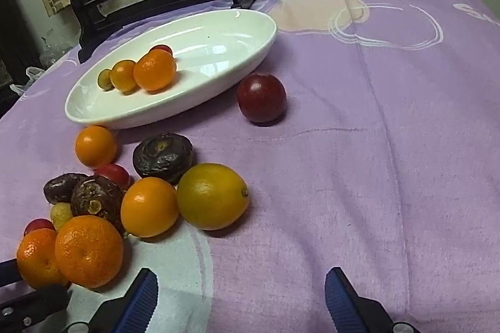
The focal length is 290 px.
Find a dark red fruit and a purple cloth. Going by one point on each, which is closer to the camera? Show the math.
Dark red fruit: at (263, 100), depth ≈ 20.4 cm
Purple cloth: at (431, 162), depth ≈ 16.0 cm
Comparison: 16.0 < 20.4
Closer: purple cloth
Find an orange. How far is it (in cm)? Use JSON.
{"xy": [89, 245], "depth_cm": 14.7}
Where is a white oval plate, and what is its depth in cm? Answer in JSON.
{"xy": [220, 46], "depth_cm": 32.5}
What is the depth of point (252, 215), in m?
0.172
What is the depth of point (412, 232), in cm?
13.8
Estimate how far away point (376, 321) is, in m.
0.078
